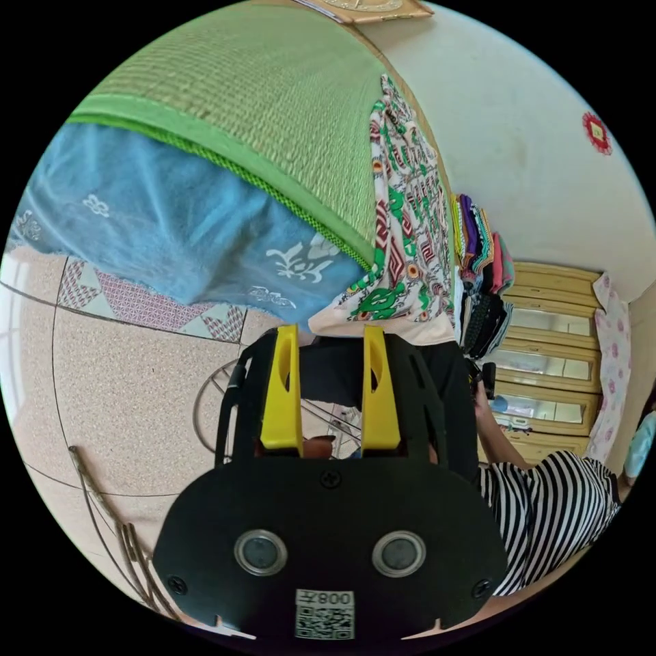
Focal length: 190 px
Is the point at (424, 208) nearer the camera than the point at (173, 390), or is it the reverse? the point at (424, 208)
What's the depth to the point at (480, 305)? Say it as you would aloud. one hundred five centimetres
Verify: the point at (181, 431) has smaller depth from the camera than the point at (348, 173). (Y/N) N
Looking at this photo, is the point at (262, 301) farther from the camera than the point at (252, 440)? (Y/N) Y
